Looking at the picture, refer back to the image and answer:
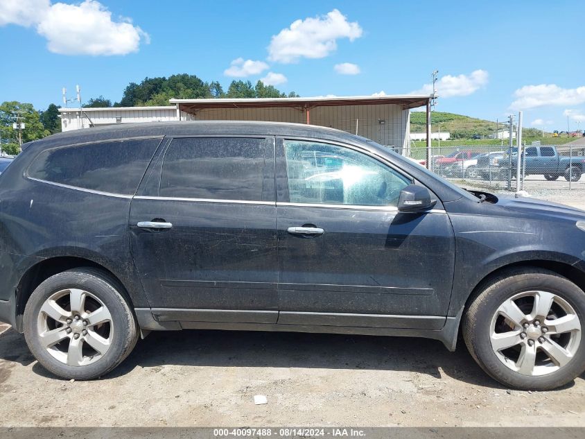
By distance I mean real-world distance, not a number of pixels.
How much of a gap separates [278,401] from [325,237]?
3.77 ft

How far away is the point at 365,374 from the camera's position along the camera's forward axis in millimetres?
3416

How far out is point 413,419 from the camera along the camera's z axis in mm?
2847

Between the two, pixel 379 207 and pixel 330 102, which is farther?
pixel 330 102

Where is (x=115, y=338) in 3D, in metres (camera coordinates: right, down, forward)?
(-1.30, 0.87, 3.31)

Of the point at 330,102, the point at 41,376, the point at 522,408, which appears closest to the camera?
the point at 522,408

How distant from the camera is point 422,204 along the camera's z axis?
303 centimetres

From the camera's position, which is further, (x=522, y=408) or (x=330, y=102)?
(x=330, y=102)

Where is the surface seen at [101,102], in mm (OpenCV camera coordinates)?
(-30221, -18432, 71525)

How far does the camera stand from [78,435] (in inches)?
107

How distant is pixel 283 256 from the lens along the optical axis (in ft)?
10.3

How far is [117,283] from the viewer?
335 centimetres

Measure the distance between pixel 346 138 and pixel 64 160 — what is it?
2.17 metres

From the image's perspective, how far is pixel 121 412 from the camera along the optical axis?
296 centimetres

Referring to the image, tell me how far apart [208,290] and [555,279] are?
2.38 metres

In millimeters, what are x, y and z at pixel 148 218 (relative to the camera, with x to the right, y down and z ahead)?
(-1025, -5, 3222)

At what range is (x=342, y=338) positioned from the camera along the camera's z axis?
13.4 feet

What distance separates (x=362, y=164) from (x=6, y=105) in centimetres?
5117

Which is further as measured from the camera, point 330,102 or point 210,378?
point 330,102

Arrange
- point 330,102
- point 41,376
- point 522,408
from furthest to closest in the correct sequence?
point 330,102
point 41,376
point 522,408

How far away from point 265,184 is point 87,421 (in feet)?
6.30

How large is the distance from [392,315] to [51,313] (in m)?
2.47

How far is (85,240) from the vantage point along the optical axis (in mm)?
3257
